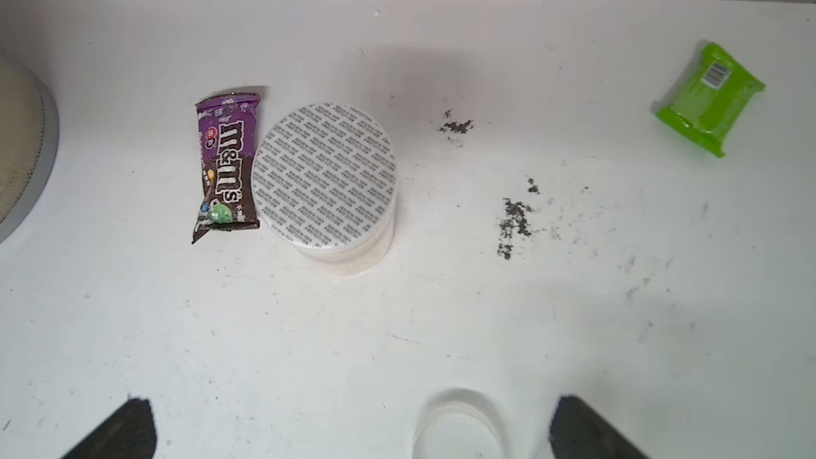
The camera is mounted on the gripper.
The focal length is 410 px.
The horizontal direction the green packet must move in the image to reach the wide jar is left.
For the wide jar versus the green packet in the camera frame, the vertical direction is down.
